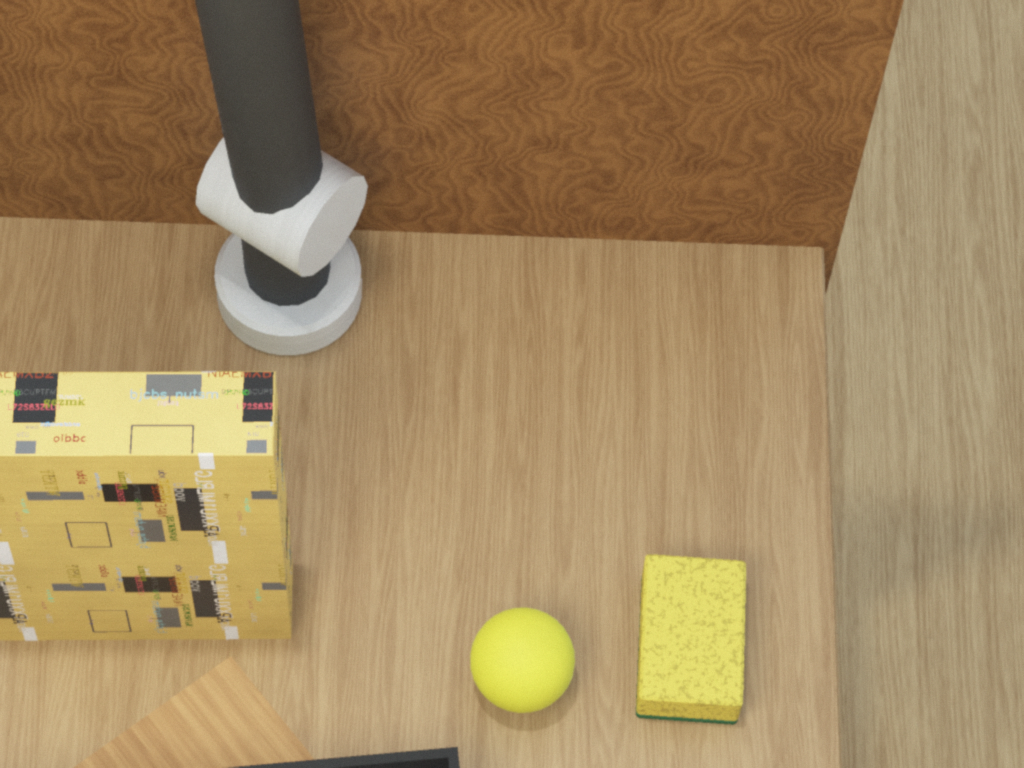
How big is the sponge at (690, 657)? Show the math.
Physical size ~ 10.6 cm
Edges: (688, 721), (695, 557)
Size in pixels = sqrt((695 - 688)**2 + (721 - 557)**2) = 164 px
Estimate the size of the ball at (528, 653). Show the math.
Physical size ~ 6.6 cm
Edges: (485, 696), (559, 623)
Size in pixels = sqrt((559 - 485)**2 + (696 - 623)**2) = 104 px
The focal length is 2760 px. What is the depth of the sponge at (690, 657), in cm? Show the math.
Depth = focal length * physical size / size in pixels = 2760 * 10.6 / 164 = 178.4 cm
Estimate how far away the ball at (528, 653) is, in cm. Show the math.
Depth = focal length * physical size / size in pixels = 2760 * 6.6 / 104 = 175.2 cm
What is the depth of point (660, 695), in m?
1.746
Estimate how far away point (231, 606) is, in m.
1.745
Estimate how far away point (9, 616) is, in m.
1.752
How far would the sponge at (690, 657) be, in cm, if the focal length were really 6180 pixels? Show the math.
Depth = focal length * physical size / size in pixels = 6180 * 10.6 / 164 = 399.4 cm
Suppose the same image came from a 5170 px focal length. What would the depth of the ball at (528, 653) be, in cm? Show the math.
Depth = focal length * physical size / size in pixels = 5170 * 6.6 / 104 = 328.1 cm
